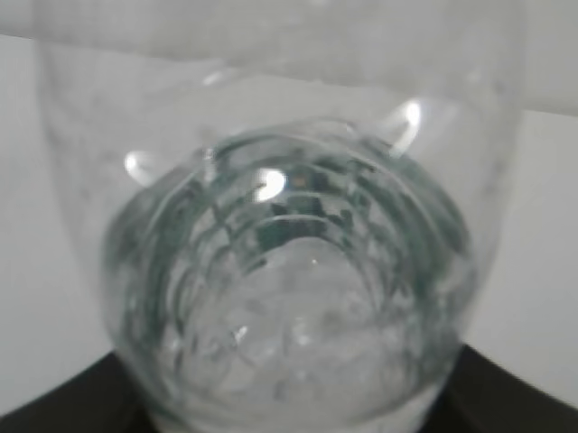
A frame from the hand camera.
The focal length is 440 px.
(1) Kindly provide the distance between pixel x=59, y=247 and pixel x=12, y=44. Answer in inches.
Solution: Somewhere around 14.2 inches.
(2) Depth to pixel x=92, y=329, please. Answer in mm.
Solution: Looks like 224 millimetres.
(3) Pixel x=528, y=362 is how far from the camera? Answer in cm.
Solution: 21.1 centimetres, roughly.
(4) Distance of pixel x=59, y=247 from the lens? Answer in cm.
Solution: Maybe 26.8 centimetres.
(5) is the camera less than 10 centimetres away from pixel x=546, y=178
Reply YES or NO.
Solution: NO
